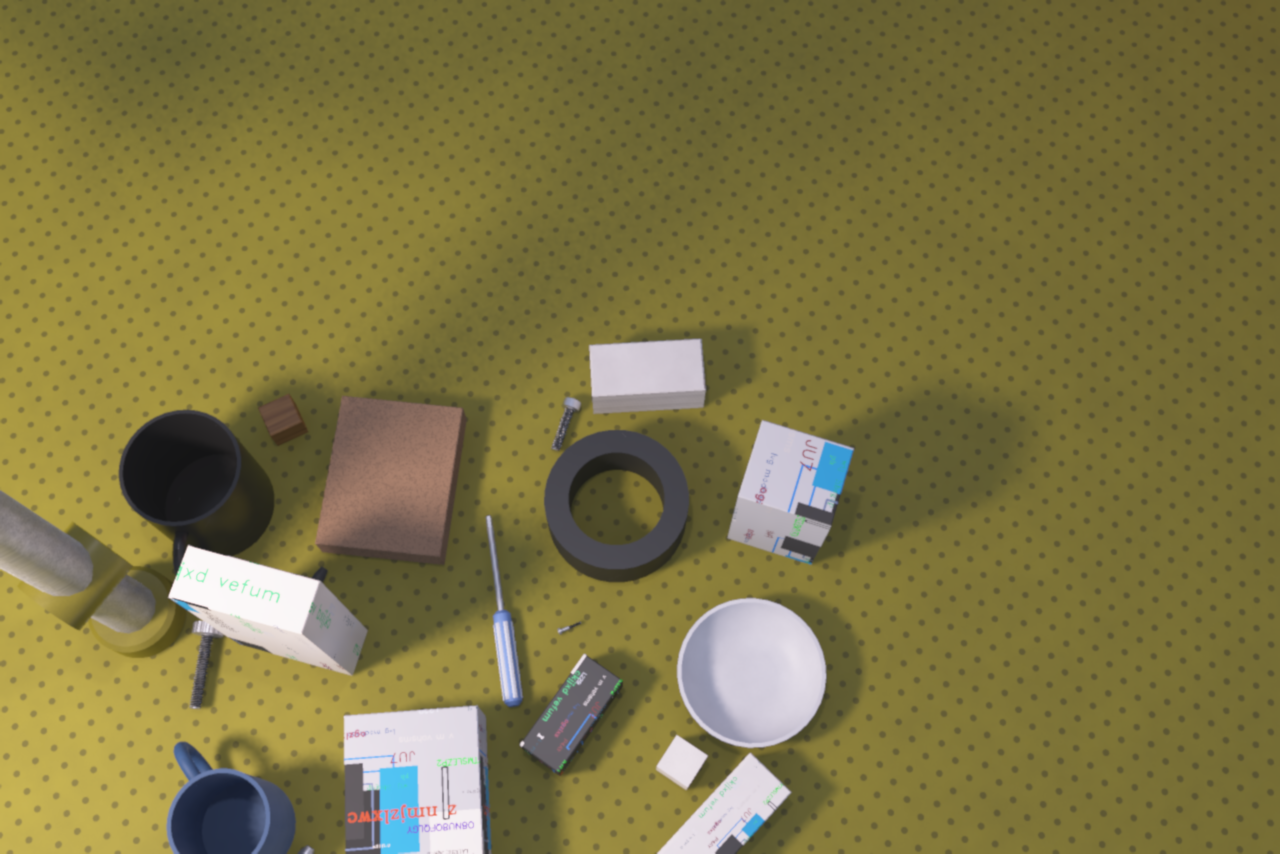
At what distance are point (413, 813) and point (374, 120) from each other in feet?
2.019

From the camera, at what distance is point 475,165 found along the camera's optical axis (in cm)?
126.2

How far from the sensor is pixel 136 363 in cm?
119.9

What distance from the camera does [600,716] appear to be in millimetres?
1094

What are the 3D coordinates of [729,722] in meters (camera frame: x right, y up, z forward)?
(0.069, -0.229, 1.097)

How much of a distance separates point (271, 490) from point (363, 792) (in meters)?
0.269

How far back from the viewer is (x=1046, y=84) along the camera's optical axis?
50.83 inches

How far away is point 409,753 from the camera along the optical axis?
1034mm

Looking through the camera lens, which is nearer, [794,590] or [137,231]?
[794,590]

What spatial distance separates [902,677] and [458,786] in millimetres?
357

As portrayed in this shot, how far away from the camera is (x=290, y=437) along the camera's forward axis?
1.172 m

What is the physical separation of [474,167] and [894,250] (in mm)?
379

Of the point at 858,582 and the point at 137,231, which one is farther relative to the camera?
the point at 137,231

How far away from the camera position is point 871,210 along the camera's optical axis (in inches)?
49.18

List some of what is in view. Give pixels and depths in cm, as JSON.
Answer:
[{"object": "block", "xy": [681, 762], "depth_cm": 106.9}, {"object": "bolt", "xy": [202, 660], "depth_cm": 110.4}]

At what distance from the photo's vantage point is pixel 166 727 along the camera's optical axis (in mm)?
1102

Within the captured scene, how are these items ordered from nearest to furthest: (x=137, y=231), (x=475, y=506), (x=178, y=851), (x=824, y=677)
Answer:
(x=178, y=851) < (x=824, y=677) < (x=475, y=506) < (x=137, y=231)

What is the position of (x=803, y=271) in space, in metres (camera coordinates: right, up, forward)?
(0.142, 0.135, 1.230)
